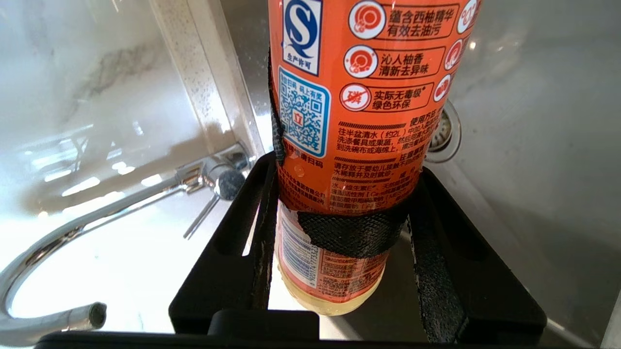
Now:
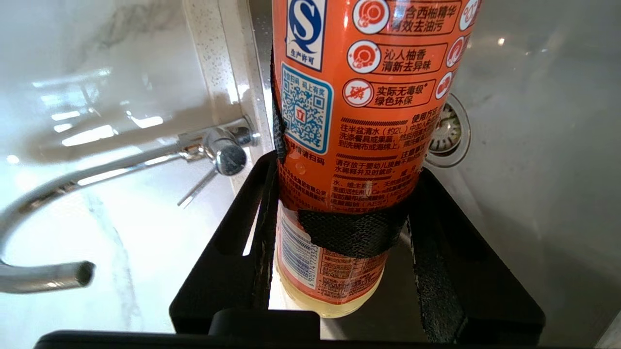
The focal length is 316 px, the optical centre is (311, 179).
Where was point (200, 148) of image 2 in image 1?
[198, 178]
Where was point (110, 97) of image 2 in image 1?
[104, 141]
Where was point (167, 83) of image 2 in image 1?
[159, 120]
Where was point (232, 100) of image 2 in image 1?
[224, 128]
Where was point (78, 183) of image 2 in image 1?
[83, 228]
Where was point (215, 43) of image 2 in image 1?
[201, 76]
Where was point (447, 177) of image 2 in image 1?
[445, 171]
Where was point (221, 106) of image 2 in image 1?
[215, 135]
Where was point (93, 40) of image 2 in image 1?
[84, 88]
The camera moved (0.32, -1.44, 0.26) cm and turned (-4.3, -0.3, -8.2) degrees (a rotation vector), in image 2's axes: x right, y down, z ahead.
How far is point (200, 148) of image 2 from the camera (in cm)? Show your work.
Same point in image 1: (198, 178)
Lens distortion: small
Without the rotation = (198, 178) rotated by (4.3, 0.3, 8.2) degrees = (202, 138)
Parallax in y = 138 - 148 = -10 px
Pixels from centre = 138 - 179 = -41 px
Depth = (focal length · move down - pixels from centre · move ahead) / parallax = (316 · (-1.44) - (-41) · 0.26) / (-10) = (-455.04 - (-10.66)) / (-10) = -444.38 / (-10) = 44.4 cm
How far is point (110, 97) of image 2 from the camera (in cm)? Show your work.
Same point in image 1: (104, 141)
Lens distortion: small
Without the rotation = (104, 141) rotated by (4.3, 0.3, 8.2) degrees = (112, 87)
Parallax in y = 87 - 97 = -10 px
Pixels from centre = 87 - 179 = -92 px
Depth = (focal length · move down - pixels from centre · move ahead) / parallax = (316 · (-1.44) - (-92) · 0.26) / (-10) = (-455.04 - (-23.92)) / (-10) = -431.12 / (-10) = 43.1 cm
